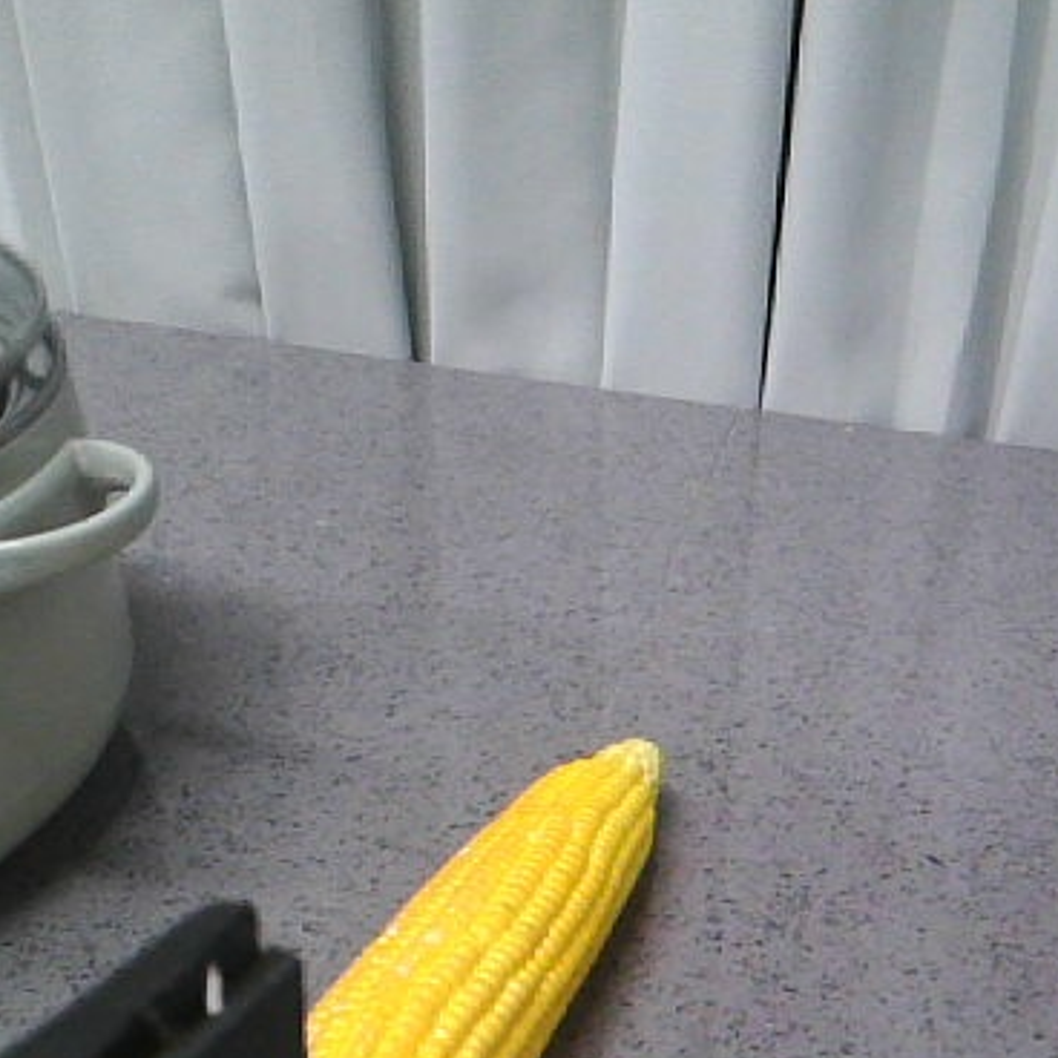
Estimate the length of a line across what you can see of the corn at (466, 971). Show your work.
Physical span ~ 4.8 cm
Endpoints: (389, 923), (553, 1025)
Span in the image = sqrt((553 - 389)**2 + (1025 - 923)**2) = 193 px
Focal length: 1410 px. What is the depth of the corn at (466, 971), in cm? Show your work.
Distance from the camera = focal length * physical span / span in the image = 1410 * 4.8 / 193 = 35.1 cm
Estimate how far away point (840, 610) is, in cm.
59.6
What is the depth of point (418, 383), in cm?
77.4
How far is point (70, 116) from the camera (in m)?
0.764
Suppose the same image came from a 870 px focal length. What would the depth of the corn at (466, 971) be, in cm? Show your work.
Distance from the camera = focal length * physical span / span in the image = 870 * 4.8 / 193 = 21.6 cm
